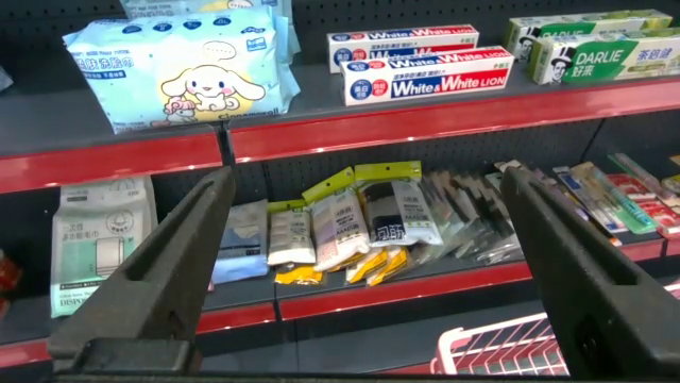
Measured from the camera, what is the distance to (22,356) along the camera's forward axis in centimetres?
67.1

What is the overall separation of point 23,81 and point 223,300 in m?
0.473

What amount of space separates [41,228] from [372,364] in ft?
2.740

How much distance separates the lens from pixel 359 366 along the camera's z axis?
917 millimetres

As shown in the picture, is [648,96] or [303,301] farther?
[303,301]

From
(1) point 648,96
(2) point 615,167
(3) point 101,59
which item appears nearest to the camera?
(3) point 101,59

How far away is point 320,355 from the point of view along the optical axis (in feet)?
3.103

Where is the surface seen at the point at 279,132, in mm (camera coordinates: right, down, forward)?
(-65, -68, 405)

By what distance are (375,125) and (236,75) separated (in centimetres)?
16.3

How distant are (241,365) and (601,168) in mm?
1085

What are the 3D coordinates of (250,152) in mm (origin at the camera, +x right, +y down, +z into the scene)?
(-100, -45, 410)

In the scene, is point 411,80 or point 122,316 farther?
point 411,80

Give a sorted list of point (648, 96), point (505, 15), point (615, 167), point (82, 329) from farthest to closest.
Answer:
point (615, 167) > point (505, 15) > point (648, 96) > point (82, 329)

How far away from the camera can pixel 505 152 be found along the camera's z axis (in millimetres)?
876

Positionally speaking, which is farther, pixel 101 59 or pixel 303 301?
pixel 303 301

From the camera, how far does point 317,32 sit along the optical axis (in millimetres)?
615

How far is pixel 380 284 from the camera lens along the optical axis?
0.683 metres

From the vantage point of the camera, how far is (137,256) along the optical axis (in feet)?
0.280

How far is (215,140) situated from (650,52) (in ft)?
1.798

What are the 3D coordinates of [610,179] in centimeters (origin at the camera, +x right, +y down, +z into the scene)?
(67.7, -3.0, 86.4)

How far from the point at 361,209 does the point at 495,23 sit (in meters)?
0.416

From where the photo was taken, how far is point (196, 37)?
1.151 feet

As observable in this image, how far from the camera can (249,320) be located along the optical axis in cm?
69.2
